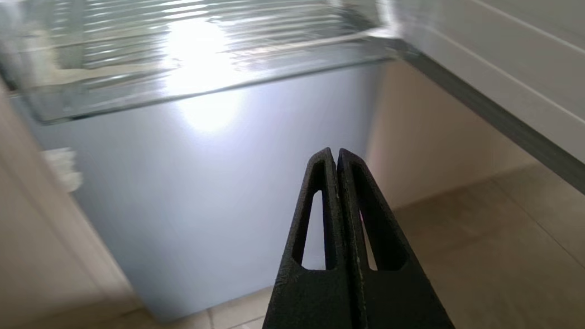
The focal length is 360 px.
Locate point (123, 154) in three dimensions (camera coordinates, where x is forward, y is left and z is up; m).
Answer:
(0.632, 0.290, 0.017)

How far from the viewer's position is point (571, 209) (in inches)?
52.06

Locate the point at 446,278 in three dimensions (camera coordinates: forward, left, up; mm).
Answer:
(1148, -502, -371)

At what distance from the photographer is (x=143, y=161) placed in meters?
0.656

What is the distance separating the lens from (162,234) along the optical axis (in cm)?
79.1

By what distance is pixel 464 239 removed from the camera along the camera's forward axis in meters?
1.248

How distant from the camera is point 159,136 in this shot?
2.083 feet

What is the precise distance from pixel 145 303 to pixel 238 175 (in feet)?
1.521

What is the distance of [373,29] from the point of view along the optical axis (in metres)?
0.518

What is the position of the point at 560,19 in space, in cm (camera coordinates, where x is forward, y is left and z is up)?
(32.3, -24.7, 13.3)

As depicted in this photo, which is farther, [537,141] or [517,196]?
[517,196]

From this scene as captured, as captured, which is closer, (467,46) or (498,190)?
(467,46)

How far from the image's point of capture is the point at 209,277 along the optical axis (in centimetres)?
96.2

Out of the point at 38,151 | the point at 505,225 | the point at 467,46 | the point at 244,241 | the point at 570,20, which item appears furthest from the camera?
the point at 505,225

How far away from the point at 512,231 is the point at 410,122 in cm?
64.5

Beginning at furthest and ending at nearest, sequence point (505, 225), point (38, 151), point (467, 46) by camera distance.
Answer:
point (505, 225)
point (38, 151)
point (467, 46)

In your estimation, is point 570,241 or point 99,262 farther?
point 570,241

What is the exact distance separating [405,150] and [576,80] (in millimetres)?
741

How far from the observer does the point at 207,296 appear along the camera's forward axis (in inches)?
40.04

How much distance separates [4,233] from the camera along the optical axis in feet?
2.453

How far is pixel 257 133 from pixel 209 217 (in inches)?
9.28

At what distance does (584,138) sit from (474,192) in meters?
1.147

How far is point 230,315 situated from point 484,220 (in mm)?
956
